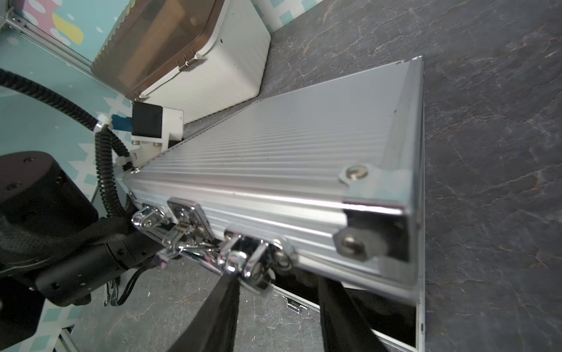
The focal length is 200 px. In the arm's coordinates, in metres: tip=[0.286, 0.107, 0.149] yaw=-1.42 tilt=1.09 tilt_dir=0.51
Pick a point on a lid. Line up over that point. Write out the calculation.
Lid: pixel (161, 31)
Spot straight below the gripper: (356, 287)
Error right in the picture ≈ -0.188 m
Error up in the picture ≈ 0.328 m
Picture right, in the arm's axes = (cos(yaw), sin(yaw)) = (cos(-1.42), sin(-1.42)) = (0.150, -0.989)
Picture up, in the arm's axes = (-sin(yaw), cos(yaw)) = (0.989, 0.150)
Move = error right · picture right + error up · picture up = -0.188 · (0.150, -0.989) + 0.328 · (0.989, 0.150) = (0.296, 0.235) m
Target = tip + move = (0.286, 0.107) + (0.296, 0.235) = (0.582, 0.342) m
Length of the move = √(0.296² + 0.235²) = 0.378 m
Lined up already (within 0.02 m)? 0.378 ≥ 0.02, so no
